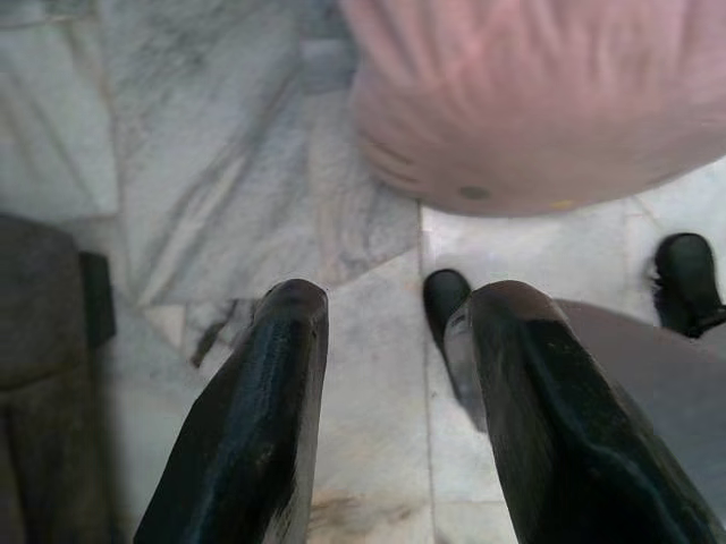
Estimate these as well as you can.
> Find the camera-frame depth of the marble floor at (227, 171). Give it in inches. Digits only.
25.0
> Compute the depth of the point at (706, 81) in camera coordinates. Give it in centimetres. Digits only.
30.5
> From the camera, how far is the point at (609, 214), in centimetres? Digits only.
58.8
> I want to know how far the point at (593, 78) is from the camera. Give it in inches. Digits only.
12.1
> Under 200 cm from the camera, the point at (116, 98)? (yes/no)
Yes.
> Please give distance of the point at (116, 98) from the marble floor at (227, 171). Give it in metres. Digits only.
0.194
